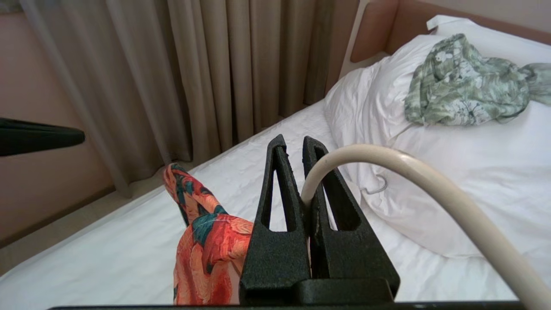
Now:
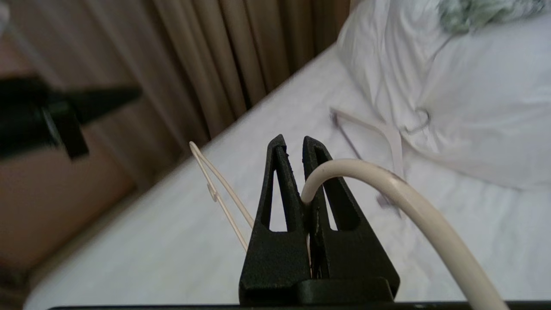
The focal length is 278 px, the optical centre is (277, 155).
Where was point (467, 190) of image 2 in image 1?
[406, 250]
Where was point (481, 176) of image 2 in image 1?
[419, 240]
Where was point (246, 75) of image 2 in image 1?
[239, 107]
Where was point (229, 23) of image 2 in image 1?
[234, 61]
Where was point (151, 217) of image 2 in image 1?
[130, 224]
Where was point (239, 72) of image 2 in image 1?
[234, 104]
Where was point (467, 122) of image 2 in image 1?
[413, 194]
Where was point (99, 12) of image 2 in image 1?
[120, 28]
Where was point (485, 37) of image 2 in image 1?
[434, 132]
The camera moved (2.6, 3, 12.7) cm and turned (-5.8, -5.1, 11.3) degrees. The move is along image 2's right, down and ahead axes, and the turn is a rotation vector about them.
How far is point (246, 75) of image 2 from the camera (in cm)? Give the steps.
In image 1: (239, 107)
Lens distortion: small
Corrected for the turn = (239, 107) rotated by (5.8, 5.1, -11.3) degrees = (252, 84)
Shift in y = 84 - 75 = 9 px, too small to triangulate
Estimated depth: about 167.8 cm
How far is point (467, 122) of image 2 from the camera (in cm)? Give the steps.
In image 1: (413, 194)
Lens distortion: small
Corrected for the turn = (413, 194) rotated by (5.8, 5.1, -11.3) degrees = (447, 136)
Shift in x = 447 - 467 = -20 px
Pixels from centre = 447 - 277 = 170 px
Depth = (focal length * move right - pixels from centre * move ahead) / shift = (278 * 2.6 - 170 * 12.7) / (-20) = (722.8 - 2159) / (-20) = -1436.2 / (-20) = 71.8 cm
